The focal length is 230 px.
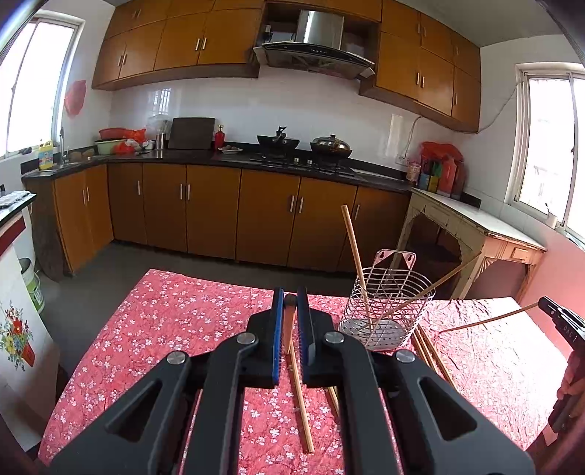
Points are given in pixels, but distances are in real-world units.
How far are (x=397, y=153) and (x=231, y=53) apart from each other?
5.448 feet

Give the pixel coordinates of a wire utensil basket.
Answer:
[388, 310]

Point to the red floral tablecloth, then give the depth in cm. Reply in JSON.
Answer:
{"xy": [174, 329], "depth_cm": 32.8}

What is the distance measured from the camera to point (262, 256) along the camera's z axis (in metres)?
1.635

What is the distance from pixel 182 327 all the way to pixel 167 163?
53.21 inches

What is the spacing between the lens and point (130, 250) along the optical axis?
1.518 m

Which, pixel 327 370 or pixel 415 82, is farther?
pixel 415 82

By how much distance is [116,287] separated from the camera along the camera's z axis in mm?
1113

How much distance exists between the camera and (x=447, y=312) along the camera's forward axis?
47.5 centimetres

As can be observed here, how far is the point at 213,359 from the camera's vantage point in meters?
0.064

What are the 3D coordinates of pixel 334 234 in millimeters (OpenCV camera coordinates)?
(294, -19, 1570)

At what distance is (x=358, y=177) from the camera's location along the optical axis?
1.525 meters

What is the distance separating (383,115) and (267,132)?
1.058 m

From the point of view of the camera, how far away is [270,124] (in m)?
1.756

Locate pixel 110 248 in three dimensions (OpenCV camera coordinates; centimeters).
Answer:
(-151.9, 9.6, 145.2)

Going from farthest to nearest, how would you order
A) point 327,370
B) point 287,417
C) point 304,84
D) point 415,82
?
point 304,84 > point 415,82 > point 287,417 > point 327,370

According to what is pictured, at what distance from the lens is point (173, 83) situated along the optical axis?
5.060 ft

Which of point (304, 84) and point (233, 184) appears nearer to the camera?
point (233, 184)

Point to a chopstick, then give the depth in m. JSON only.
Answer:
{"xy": [299, 388], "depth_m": 0.274}

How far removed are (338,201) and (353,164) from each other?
645 mm
